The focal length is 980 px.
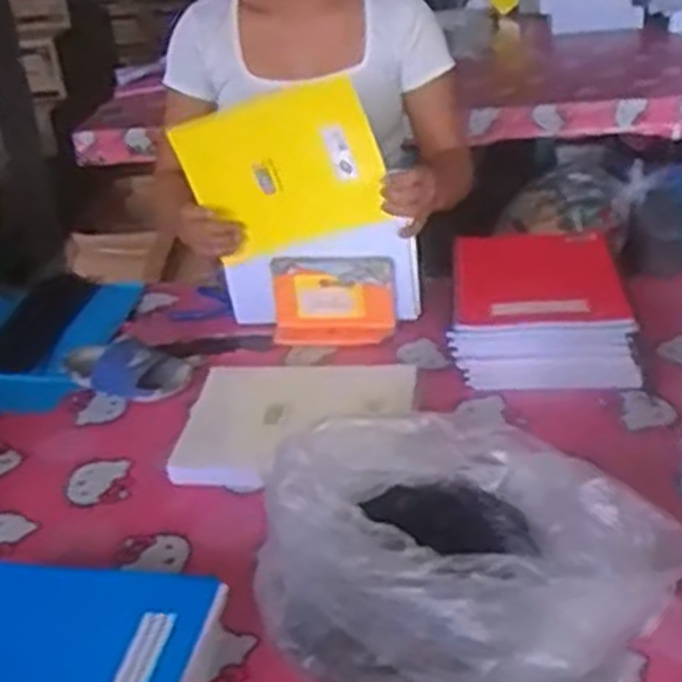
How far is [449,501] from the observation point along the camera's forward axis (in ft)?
2.804

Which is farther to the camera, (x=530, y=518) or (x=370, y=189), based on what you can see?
(x=370, y=189)

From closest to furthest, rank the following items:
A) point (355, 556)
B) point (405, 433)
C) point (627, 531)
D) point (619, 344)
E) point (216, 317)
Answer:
point (355, 556), point (627, 531), point (405, 433), point (619, 344), point (216, 317)

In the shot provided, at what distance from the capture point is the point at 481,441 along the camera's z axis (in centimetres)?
93.1

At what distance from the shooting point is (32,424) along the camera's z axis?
4.074 feet

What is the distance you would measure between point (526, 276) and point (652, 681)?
0.632 meters

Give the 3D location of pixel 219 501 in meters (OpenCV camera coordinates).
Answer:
(-0.130, 0.172, 1.060)

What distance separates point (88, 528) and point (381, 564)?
0.445m

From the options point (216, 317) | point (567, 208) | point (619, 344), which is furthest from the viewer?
point (567, 208)

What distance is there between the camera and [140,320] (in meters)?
1.479

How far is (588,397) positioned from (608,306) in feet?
0.417

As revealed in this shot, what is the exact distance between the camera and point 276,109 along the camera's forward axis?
1274mm

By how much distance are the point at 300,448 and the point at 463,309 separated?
513 mm

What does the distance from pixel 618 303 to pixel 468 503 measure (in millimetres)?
471

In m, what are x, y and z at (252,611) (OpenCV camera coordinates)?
(-0.080, 0.245, 0.896)

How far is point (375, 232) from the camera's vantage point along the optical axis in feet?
4.332

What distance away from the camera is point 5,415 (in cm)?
126.2

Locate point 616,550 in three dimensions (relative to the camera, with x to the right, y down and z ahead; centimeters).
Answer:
(22.7, 17.2, 81.6)

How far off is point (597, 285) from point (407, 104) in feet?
1.669

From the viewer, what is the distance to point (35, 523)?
1058mm

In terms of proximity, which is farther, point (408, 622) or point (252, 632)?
point (252, 632)

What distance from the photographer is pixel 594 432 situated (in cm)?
114.3

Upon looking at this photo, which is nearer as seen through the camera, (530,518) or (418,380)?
(530,518)
